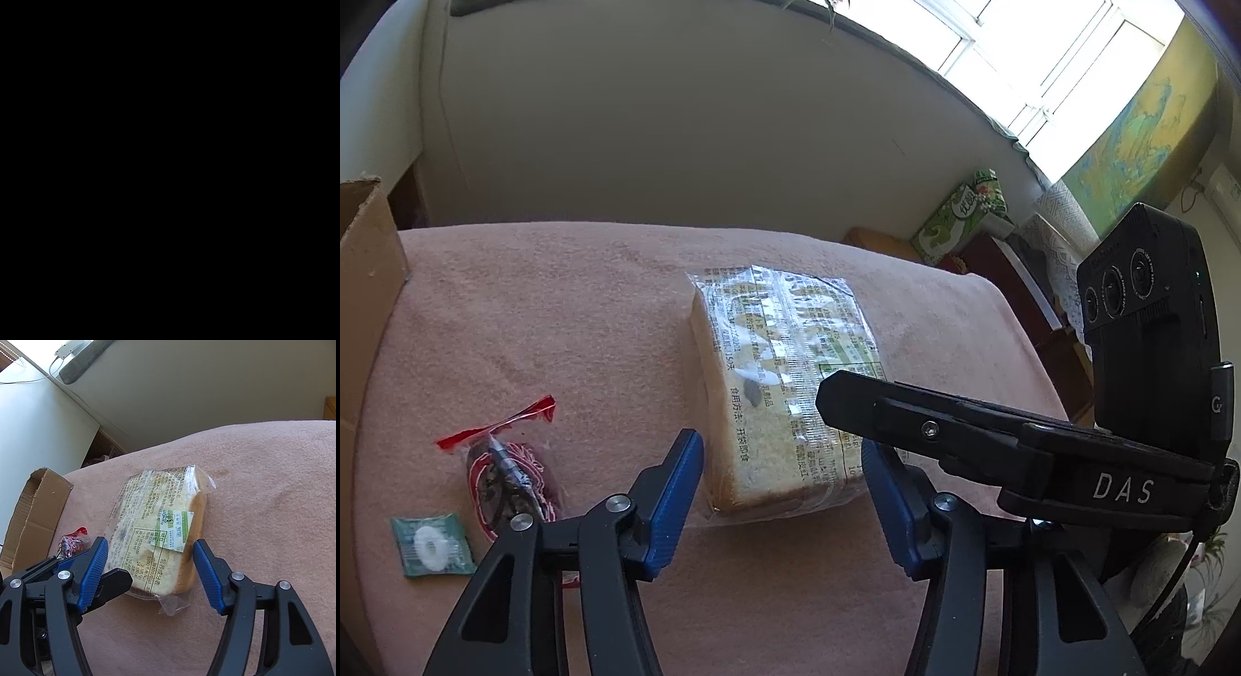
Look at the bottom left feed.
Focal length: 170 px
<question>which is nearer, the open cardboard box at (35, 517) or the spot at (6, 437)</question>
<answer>The open cardboard box at (35, 517) is in front.</answer>
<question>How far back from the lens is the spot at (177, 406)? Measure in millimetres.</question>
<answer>Close to 518 mm.</answer>
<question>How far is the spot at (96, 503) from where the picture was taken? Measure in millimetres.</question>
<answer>Estimated at 228 mm.</answer>
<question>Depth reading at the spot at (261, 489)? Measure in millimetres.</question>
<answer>I'd estimate 128 mm.</answer>
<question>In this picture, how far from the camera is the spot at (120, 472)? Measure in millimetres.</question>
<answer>Maybe 229 mm.</answer>
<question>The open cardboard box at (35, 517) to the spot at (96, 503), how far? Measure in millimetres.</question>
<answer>approx 114 mm</answer>
